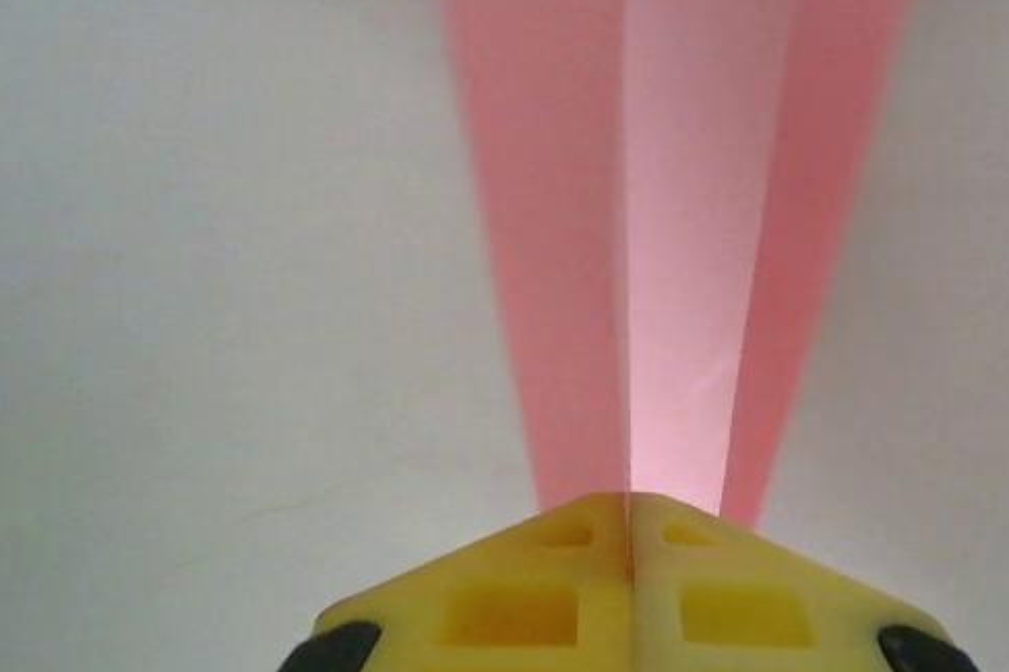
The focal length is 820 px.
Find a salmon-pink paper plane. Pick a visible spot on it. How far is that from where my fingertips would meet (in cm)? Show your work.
Where the fingertips would meet: at (630, 534), depth: about 9.4 cm
Salmon-pink paper plane: at (675, 27), depth: about 17.8 cm
Ahead = object depth - fingertip depth = 17.8 - 9.4 = 8.4 cm
Right of the fingertips: about 1.1 cm
Down from the fingertips: about -8.1 cm
Total distance = sqrt(ahead^2 + right^2 + down^2) = sqrt(8.4^2 + 1.1^2 + (-8.1)^2) = 11.7 cm
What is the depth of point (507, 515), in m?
0.205
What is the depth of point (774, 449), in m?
0.189
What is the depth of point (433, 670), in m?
0.058
